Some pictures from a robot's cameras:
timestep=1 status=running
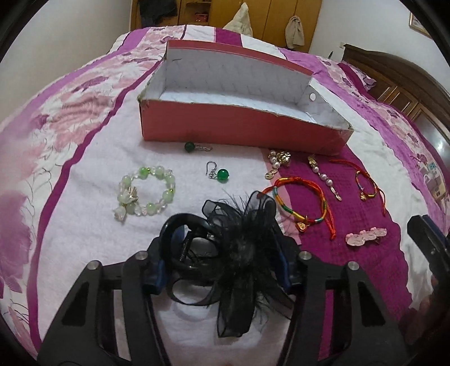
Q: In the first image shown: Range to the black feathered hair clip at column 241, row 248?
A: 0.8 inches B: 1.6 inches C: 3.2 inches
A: C
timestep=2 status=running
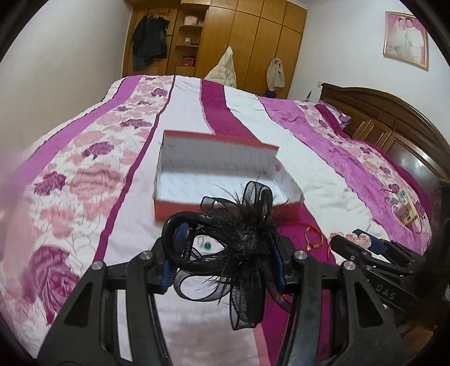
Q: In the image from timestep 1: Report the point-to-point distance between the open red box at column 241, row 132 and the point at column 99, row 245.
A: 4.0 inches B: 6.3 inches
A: B
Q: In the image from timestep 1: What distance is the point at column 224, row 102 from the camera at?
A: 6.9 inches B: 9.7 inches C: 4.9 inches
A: B
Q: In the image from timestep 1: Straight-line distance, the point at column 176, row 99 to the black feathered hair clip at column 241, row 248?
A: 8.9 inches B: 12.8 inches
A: A
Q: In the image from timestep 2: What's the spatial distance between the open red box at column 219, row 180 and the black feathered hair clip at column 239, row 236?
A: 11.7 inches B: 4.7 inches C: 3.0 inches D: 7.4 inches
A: A
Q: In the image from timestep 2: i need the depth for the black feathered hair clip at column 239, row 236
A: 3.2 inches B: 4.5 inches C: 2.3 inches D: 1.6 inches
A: A
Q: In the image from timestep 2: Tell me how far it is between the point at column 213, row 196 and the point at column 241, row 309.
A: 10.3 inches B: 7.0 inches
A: A
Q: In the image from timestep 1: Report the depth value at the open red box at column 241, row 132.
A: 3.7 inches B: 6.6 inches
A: B
